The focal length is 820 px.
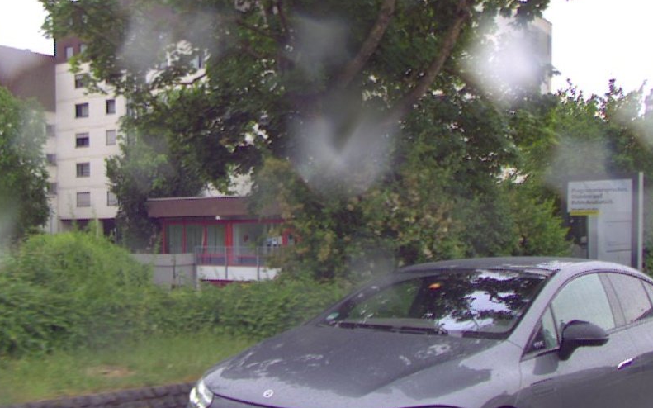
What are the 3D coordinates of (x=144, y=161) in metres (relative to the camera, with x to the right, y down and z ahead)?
(-10.99, -2.55, 48.78)

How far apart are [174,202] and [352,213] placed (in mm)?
39227

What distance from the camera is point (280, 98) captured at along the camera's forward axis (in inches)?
491

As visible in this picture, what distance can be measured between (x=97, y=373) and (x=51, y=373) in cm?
41

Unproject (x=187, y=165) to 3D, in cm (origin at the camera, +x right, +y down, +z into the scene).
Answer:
(-256, -69, 1494)

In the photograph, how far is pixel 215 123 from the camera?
15.7 m

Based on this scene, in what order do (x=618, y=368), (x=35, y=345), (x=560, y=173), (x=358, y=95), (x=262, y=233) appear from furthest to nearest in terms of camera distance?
(x=560, y=173), (x=358, y=95), (x=262, y=233), (x=35, y=345), (x=618, y=368)

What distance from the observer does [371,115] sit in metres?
12.2

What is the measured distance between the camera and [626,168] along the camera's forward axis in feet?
52.7

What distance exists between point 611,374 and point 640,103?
1480 cm

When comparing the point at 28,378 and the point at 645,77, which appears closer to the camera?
the point at 28,378

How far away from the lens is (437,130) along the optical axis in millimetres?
12993

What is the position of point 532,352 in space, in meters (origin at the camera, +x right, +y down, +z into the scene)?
(1.09, 0.78, 4.69)

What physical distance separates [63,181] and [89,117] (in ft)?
22.1

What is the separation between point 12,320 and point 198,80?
8079 millimetres

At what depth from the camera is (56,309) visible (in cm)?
829

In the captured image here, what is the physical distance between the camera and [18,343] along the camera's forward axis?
7.60m

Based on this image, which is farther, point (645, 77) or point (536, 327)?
point (645, 77)

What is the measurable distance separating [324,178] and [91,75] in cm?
432

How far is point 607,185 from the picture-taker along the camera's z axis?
16.3 metres

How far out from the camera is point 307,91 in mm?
11992

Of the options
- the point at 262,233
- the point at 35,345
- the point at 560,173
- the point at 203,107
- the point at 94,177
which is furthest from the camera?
the point at 94,177

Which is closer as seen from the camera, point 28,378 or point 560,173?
point 28,378
